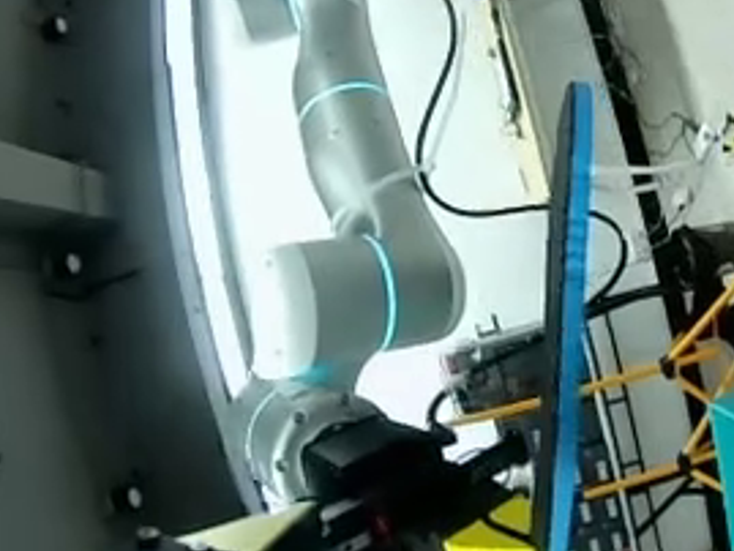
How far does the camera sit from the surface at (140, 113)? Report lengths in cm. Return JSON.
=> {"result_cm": 311}
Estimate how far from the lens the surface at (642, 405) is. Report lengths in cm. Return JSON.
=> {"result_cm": 286}
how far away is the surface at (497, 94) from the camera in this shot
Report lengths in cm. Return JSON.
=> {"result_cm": 295}
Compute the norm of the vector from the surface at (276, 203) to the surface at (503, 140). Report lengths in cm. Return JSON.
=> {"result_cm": 130}
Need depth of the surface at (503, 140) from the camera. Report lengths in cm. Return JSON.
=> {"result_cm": 299}
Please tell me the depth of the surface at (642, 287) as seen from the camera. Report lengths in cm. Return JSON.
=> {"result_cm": 290}
